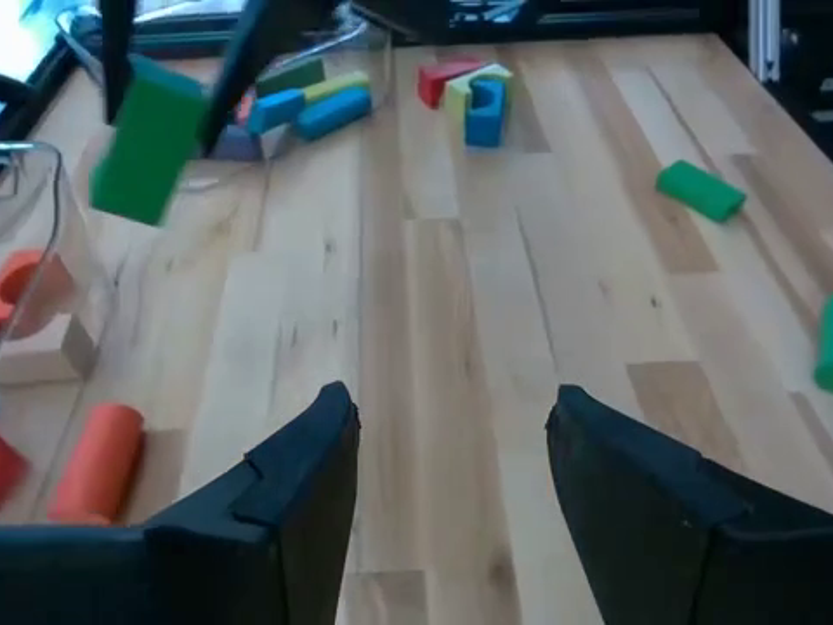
In the OpenGL convention, where the camera looks down the negative z axis, which object has the more negative z value, the cylinder at (91, 492) or the green rectangular block at (689, 183)?
the green rectangular block
Cutting a taut straight cable from the camera to each object, which object, the green rectangular block at (689, 183) or the cylinder at (91, 492), gets the longer cable?
the green rectangular block
Splitting the image with a vertical line between the green rectangular block at (689, 183) and the cylinder at (91, 492), is the green rectangular block at (689, 183) in the right or left part?
right
Suppose a haze effect is added that grows stronger toward the bottom of the picture; which of the green rectangular block at (689, 183) or the cylinder at (91, 492) looks hazier?
the cylinder
An arrow drawn on the photo from the cylinder at (91, 492) to the green rectangular block at (689, 183) points which way horizontally, left or right?
right
